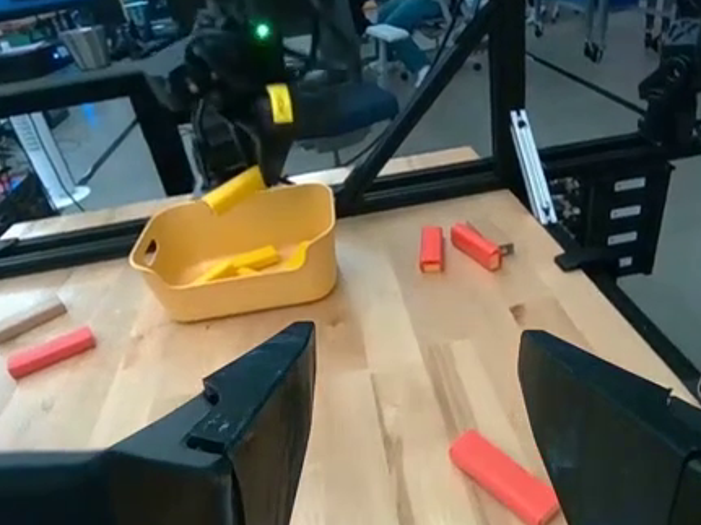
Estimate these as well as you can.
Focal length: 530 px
[INFO] the yellow bin at (243, 259) camera depth: 62.7 cm
[INFO] the surface at (126, 20)-the surface at (233, 233) closer to camera: the surface at (233, 233)
[INFO] depth at the surface at (444, 335): 47.7 cm
[INFO] straight-line distance the yellow bin at (243, 259) to the surface at (275, 478): 56.3 cm
[INFO] the surface at (656, 332) depth (from camera): 43.3 cm
[INFO] the surface at (275, 478) depth from viewpoint: 7.7 cm
[INFO] closest to lens, the surface at (30, 350) or the surface at (2, 12): the surface at (30, 350)
